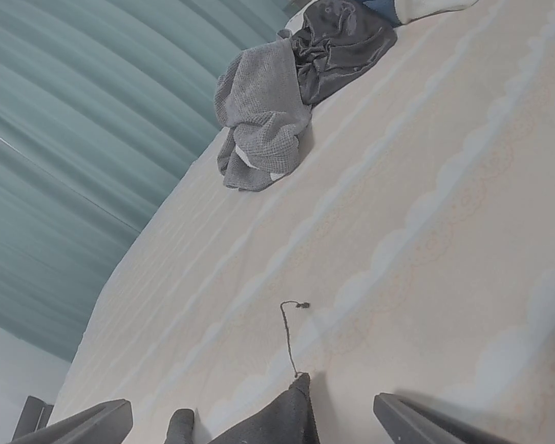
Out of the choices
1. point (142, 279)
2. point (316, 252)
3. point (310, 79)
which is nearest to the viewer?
point (316, 252)

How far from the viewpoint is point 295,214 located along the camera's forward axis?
0.738 feet

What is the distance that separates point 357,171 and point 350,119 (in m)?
0.094

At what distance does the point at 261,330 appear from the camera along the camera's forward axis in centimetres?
16.4

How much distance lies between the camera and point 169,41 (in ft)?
3.907

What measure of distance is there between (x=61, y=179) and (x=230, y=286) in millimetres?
1624

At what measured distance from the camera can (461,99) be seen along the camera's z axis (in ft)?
0.532

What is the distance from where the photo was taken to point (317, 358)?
12.2 centimetres

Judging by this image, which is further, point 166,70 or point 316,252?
point 166,70

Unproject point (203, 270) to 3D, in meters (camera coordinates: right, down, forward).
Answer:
(-0.086, 0.055, 0.299)

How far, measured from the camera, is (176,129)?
137.6cm

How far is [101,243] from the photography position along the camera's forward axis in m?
1.476

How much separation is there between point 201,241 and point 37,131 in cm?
154.2

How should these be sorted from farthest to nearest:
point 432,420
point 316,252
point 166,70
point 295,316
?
point 166,70 > point 316,252 > point 295,316 > point 432,420

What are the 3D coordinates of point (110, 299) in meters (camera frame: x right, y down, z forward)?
(-0.585, 0.255, 0.792)

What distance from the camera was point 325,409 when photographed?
0.328 ft

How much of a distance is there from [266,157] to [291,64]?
0.180 m

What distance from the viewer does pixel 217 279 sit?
0.837 ft

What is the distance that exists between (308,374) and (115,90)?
1.584m

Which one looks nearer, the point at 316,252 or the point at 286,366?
the point at 286,366

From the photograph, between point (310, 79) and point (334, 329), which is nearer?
point (334, 329)

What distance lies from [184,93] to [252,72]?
1194mm

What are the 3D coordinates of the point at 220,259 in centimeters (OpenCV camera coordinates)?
(-6.0, 4.0, 27.9)
